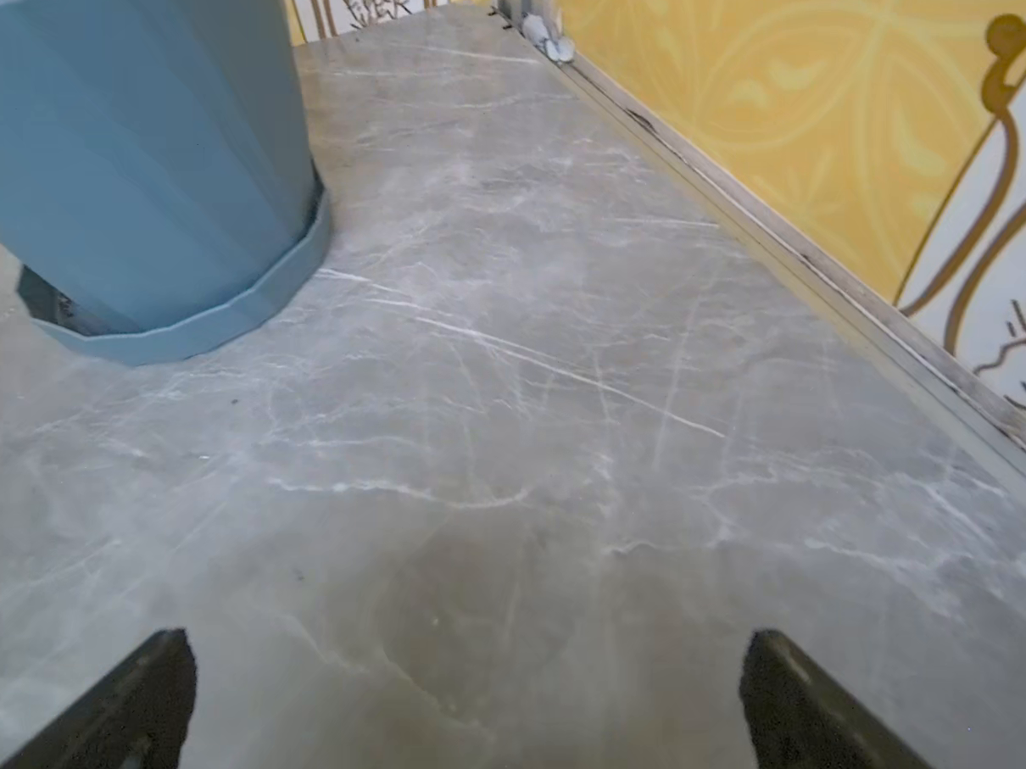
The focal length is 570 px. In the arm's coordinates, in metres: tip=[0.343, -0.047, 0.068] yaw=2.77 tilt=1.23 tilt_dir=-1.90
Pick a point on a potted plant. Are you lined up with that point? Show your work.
Potted plant: pixel (83, 113)
Going straight down, the gripper lands at: (490, 746)
Gap right in the picture ≈ -0.106 m
Gap up in the picture ≈ 0.125 m
Picture right, in the arm's axes = (cos(yaw), sin(yaw)) = (cos(2.77), sin(2.77)) = (-0.932, 0.363)
Picture up, in the arm's axes = (-sin(yaw), cos(yaw)) = (-0.363, -0.932)
Move = gap right * picture right + gap up * picture up = -0.106 * (-0.932, 0.363) + 0.125 * (-0.363, -0.932) = (0.053, -0.155) m
Target = tip + move = (0.343, -0.047) + (0.053, -0.155) = (0.396, -0.202) m
Distance to move = sqrt(0.053^2 + (-0.155)^2) = 0.164 m
Lined up (within 0.02 m)? 0.164 >= 0.02, so no
